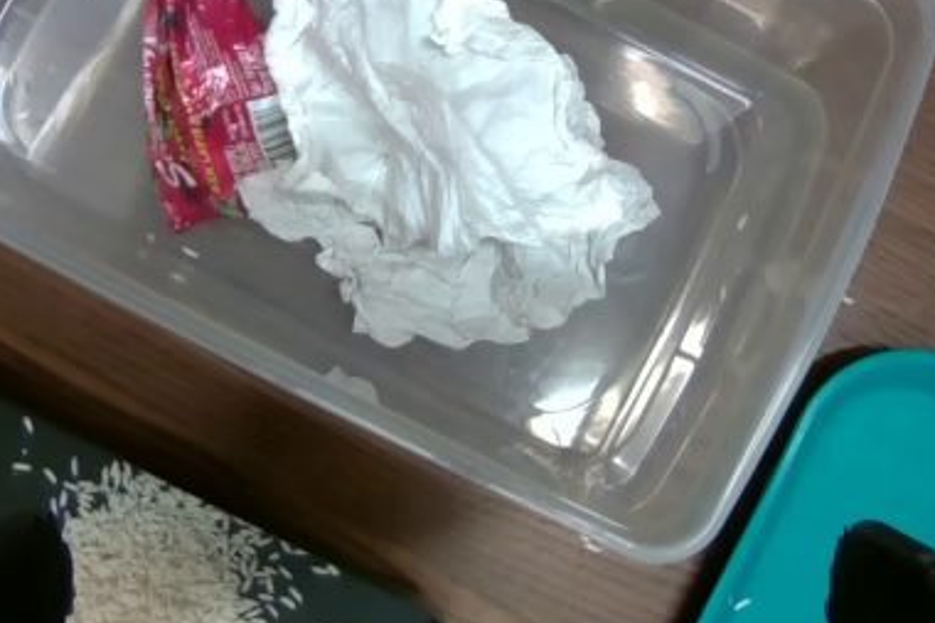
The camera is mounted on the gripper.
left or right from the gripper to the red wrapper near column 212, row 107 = left
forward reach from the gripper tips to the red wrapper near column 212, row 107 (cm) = 22
